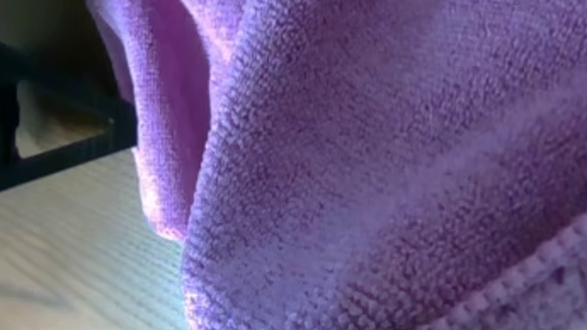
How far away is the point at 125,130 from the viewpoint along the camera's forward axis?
0.22 meters

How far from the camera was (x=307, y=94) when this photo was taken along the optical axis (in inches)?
5.21

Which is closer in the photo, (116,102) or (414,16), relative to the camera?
(414,16)

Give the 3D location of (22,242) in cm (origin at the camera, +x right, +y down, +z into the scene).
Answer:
(-15.7, 4.4, 30.0)

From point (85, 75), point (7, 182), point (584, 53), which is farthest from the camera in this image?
point (85, 75)

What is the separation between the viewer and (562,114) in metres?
0.13

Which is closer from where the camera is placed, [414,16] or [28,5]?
[414,16]

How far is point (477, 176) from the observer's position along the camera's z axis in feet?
0.41

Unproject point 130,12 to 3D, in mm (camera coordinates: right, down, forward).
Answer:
(-62, -58, 208)

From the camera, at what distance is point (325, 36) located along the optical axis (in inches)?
5.35

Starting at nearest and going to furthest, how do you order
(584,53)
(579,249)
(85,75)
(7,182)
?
(579,249) → (584,53) → (7,182) → (85,75)

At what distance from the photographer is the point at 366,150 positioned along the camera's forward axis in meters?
0.13

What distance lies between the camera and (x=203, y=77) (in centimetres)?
21.3

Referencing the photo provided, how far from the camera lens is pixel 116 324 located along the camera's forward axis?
0.28 meters

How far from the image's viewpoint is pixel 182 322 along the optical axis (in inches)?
10.11

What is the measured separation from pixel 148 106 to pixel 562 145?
0.14 m

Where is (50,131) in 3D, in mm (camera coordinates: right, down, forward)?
(-124, -17, 269)

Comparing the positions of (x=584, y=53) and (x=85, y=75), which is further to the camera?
(x=85, y=75)

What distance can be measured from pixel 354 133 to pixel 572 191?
0.05 metres

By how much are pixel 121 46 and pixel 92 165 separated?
0.07 meters

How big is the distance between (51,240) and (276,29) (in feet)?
0.71

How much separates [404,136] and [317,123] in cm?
2.0

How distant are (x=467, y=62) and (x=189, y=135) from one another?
0.11 metres
